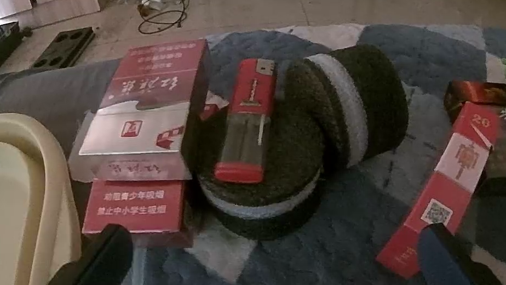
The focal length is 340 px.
[request] Suppose the camera were aimed squarely at the red lighter. Which way, right or left, should it pan to center the dark rolled knit?
[reply] right
[request] Assuming the lens faces south, is the dark rolled knit east or west of the red lighter?
[reply] west
